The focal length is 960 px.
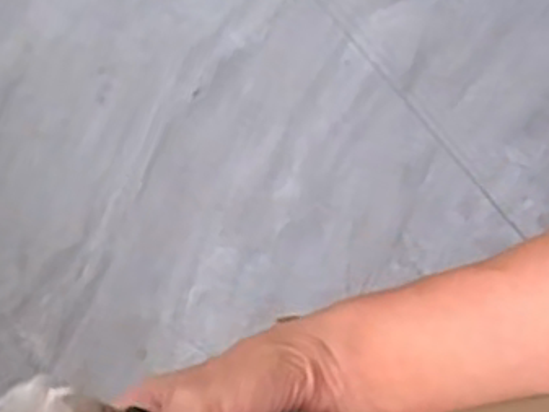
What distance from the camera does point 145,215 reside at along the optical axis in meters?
1.10

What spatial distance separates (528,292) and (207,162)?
732 mm

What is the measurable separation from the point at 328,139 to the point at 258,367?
72.7 cm

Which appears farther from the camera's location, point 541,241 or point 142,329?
point 142,329

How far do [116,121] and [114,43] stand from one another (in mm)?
111

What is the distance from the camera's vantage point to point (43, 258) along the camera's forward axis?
1.11 meters

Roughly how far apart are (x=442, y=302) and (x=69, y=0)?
94.7cm

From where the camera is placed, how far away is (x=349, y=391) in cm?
43.1

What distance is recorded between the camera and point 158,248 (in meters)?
1.08

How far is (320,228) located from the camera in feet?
3.57

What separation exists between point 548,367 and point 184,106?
2.635ft

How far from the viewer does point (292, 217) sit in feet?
3.58

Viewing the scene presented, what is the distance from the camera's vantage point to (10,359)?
1.06m

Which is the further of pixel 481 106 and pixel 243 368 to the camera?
pixel 481 106

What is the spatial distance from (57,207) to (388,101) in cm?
40.5

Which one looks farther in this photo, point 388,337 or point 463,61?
point 463,61

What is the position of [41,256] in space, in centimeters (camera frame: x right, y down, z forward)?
(-25.6, 5.8, 111.4)

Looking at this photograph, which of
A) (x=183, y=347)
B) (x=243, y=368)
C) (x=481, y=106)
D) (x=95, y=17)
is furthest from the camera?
(x=95, y=17)

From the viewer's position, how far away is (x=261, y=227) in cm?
108.8

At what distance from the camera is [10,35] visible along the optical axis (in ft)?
4.11

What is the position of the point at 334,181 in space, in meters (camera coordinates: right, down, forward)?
(0.069, -0.028, 1.103)

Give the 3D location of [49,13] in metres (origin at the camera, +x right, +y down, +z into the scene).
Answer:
(-0.273, -0.235, 1.262)

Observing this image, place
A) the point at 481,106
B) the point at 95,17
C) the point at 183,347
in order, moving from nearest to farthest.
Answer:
the point at 183,347 → the point at 481,106 → the point at 95,17
